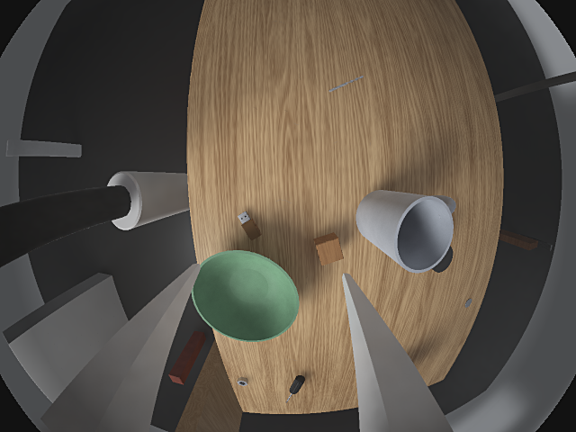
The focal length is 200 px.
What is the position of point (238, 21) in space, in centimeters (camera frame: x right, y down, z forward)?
(-7.7, -30.1, 20.7)

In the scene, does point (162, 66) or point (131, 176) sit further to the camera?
point (162, 66)

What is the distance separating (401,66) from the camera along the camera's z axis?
21.7cm

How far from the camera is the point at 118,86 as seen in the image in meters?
1.004

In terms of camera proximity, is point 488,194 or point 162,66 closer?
point 488,194

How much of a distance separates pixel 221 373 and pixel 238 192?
3.953 ft

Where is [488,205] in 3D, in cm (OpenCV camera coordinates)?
(37.2, -1.9, 25.0)

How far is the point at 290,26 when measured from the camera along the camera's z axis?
0.689ft

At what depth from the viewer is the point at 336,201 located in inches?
9.96

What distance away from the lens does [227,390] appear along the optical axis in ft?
3.016

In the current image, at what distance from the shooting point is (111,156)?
3.616 feet

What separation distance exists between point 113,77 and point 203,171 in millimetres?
1899

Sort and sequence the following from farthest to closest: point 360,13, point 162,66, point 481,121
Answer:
point 162,66 → point 481,121 → point 360,13

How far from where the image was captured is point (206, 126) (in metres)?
0.238

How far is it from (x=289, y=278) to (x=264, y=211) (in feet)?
0.293

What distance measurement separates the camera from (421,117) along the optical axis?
231mm

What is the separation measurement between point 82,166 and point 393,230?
85.59 inches
